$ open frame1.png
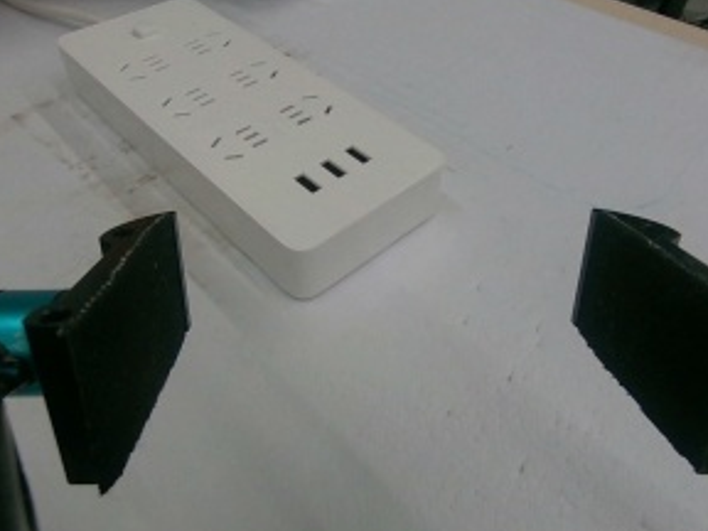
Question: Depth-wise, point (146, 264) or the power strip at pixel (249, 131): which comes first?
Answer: point (146, 264)

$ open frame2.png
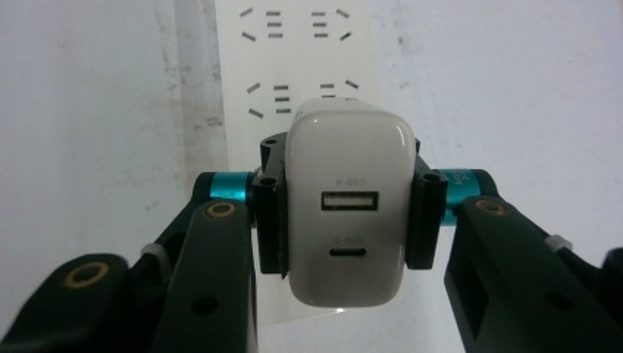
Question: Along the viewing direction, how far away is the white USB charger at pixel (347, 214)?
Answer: 3.4 inches or so.

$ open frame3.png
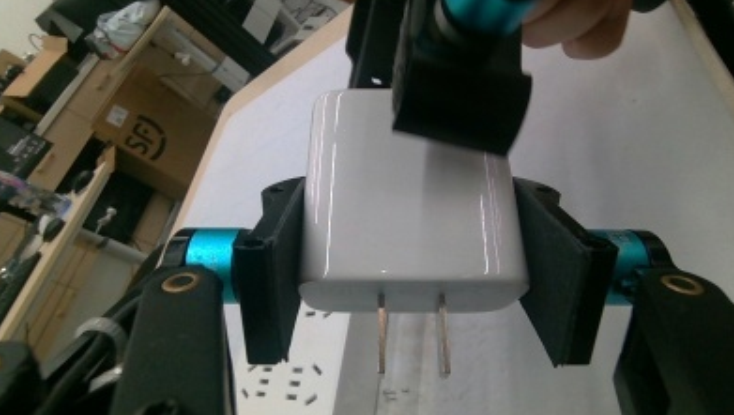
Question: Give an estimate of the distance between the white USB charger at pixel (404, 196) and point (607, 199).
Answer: About 5.2 inches, straight-line.

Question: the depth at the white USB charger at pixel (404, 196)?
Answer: Maybe 3.6 inches.

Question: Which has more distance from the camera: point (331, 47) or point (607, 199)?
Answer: Point (331, 47) is the more distant one.

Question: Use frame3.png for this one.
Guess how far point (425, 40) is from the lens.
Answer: Roughly 2.9 inches.

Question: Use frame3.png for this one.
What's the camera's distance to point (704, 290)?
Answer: Estimated at 2.6 inches.

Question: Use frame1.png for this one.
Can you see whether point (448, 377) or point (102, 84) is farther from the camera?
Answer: Point (102, 84) lies farther out.

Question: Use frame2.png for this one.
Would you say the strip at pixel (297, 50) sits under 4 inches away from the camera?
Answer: Nope

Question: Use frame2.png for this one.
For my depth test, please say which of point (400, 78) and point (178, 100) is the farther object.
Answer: Probably point (400, 78).

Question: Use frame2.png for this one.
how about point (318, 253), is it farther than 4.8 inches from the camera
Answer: Nope

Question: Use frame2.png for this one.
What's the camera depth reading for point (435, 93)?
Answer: It's roughly 8.7 inches from the lens.

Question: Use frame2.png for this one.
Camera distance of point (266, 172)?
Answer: Looks like 3.5 inches.

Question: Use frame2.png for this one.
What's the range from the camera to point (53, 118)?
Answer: That's 6.8 inches.

